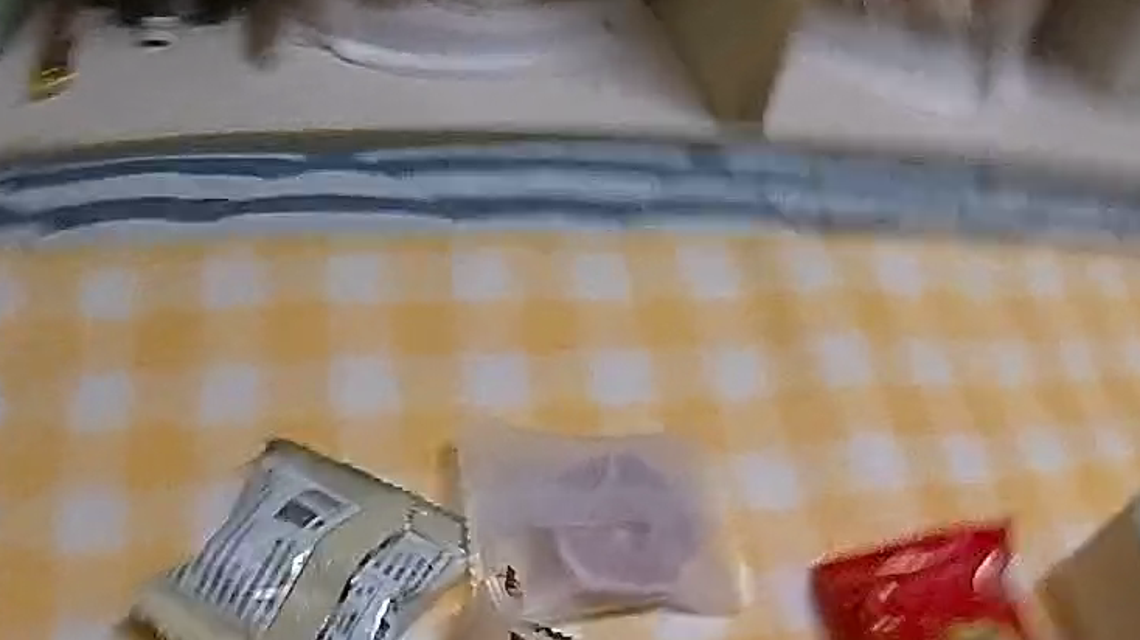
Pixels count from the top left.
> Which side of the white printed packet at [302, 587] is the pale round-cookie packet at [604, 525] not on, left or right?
left
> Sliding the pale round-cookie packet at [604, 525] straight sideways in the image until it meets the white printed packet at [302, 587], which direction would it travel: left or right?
left
